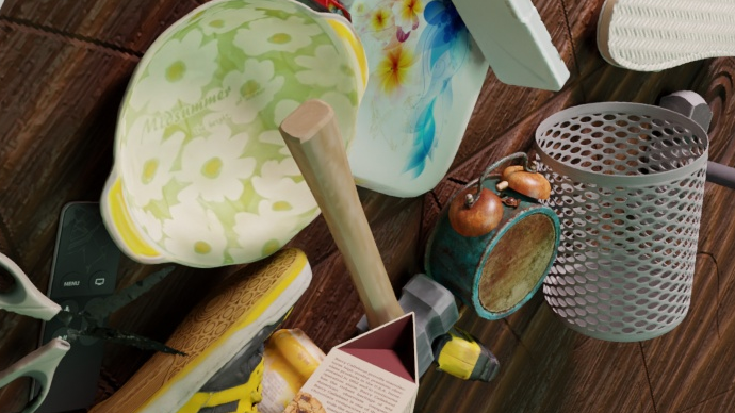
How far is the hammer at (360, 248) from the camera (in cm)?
73.6
